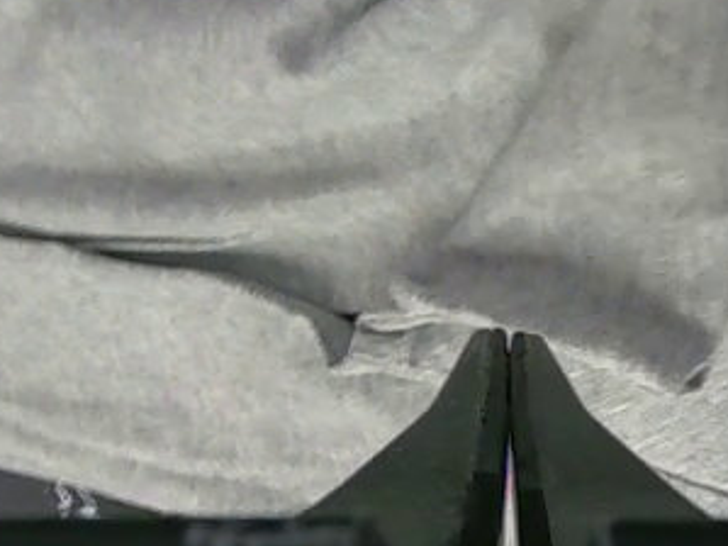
**Question:** I'm checking: point (680, 283) further than 0.1 m from the camera?
**Answer:** yes

**Question:** Not the pixel distance, the real one: how far is point (680, 283) from point (439, 154)?
**Answer:** 0.057 m

**Question:** From where this photo was taken, how far away is point (712, 461)?
**Answer:** 0.199 m

**Question:** How far does point (439, 154) lie from the point of view of this shot?
**Answer:** 0.202 m

**Question:** Say which is more distant from the camera: point (161, 491) or point (344, 266).
**Answer:** point (161, 491)

**Question:** Find out if point (478, 281) is farther than 0.097 m from the camera
**Answer:** yes

**Question:** Give the depth of point (137, 74) relative to the camera.
**Answer:** 0.223 m

**Question:** Distance between point (712, 461) and point (161, 491) please
**Answer:** 0.188 m

